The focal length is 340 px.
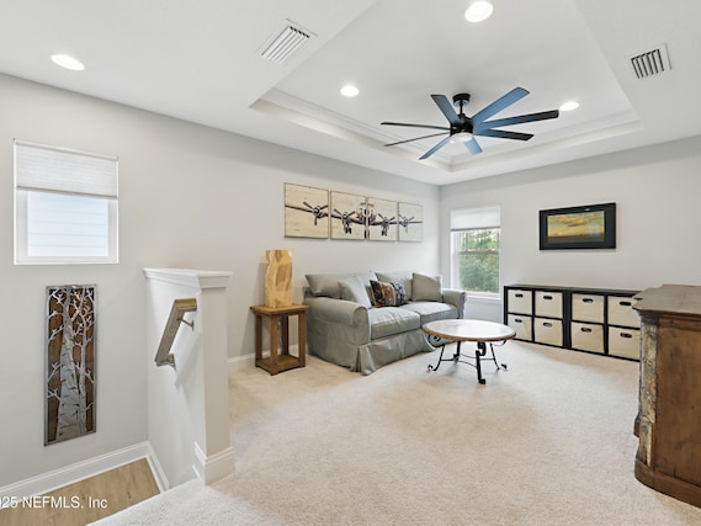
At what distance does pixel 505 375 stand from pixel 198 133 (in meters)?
3.88

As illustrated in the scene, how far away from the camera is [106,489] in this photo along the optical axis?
2.62 m

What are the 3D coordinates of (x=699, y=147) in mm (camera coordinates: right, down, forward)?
(3808, -1263, 3459)

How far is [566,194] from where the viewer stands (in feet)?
14.8

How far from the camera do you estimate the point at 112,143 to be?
293 cm

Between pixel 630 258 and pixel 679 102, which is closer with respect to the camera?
pixel 679 102

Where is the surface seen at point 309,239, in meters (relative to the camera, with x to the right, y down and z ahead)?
(-0.50, -0.30, 4.27)

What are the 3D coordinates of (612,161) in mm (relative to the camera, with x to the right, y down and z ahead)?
(3333, -1281, 4077)

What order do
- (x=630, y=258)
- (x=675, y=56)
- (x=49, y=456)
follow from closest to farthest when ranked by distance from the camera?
(x=675, y=56)
(x=49, y=456)
(x=630, y=258)

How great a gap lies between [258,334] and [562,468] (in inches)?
113

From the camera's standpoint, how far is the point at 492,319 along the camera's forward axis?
17.4 ft

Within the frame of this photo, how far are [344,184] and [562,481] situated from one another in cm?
386

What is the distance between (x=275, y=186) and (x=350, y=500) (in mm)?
3216

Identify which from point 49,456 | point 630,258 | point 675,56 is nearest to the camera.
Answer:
point 675,56

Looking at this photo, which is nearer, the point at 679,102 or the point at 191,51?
the point at 191,51

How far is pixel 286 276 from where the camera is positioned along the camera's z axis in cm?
366

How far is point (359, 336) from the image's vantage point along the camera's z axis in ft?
11.2

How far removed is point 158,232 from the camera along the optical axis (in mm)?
3142

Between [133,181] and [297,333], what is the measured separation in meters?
2.26

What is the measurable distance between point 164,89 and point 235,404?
2574mm

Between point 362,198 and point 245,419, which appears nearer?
point 245,419

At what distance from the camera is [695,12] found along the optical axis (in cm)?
172

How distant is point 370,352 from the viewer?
346cm
